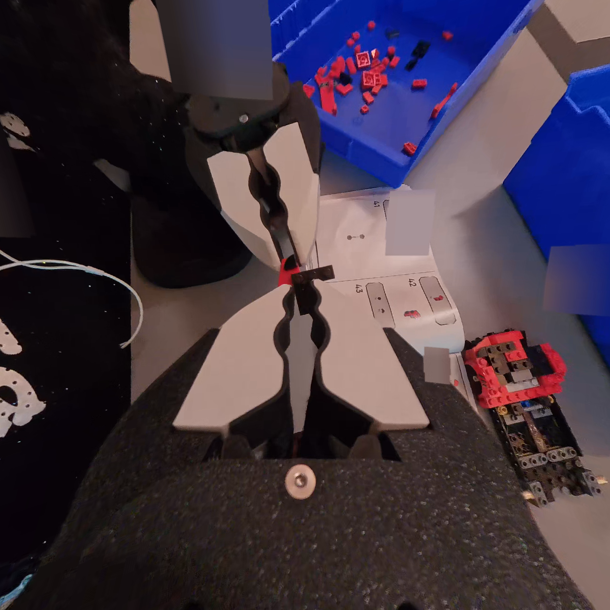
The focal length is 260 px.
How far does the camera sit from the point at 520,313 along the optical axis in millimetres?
247

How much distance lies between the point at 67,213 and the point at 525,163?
432mm

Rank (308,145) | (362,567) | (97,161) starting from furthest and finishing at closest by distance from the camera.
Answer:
(97,161), (308,145), (362,567)

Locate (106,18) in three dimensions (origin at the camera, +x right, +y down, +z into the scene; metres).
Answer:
(-0.406, -0.588, 0.524)

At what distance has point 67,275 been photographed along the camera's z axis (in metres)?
0.21

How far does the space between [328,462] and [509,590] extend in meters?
0.03

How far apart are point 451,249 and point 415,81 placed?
0.23 meters

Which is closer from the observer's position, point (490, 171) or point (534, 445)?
point (534, 445)

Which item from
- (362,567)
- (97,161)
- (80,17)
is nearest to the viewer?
(362,567)

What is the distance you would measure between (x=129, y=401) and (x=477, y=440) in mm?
280

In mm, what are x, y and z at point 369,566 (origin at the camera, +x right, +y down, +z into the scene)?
(10, 41, 40)

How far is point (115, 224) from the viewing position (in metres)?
0.27

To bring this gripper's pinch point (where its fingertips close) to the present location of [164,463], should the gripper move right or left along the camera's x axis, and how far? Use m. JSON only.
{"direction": "left", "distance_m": 0.030}

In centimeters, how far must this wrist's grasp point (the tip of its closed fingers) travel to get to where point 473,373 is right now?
19.4

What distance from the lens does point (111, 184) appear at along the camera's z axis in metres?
0.29

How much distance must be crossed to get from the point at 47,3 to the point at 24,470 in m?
0.32

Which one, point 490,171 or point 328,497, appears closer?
point 328,497

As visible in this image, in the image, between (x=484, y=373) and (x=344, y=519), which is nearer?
(x=344, y=519)

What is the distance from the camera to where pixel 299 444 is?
22.0 cm

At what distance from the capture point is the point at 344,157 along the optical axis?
0.913ft

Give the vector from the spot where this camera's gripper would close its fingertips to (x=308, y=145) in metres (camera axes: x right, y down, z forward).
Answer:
(0.003, -0.089, 0.015)

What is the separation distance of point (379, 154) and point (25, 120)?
0.31 meters

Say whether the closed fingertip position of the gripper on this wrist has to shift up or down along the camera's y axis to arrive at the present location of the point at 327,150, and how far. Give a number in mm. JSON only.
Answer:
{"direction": "up", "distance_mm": 178}

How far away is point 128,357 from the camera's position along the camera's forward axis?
24.9 cm

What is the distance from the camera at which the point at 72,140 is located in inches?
9.35

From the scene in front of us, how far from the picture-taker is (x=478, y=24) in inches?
13.03

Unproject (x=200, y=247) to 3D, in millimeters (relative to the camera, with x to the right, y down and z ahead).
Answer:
(-105, -58, 258)
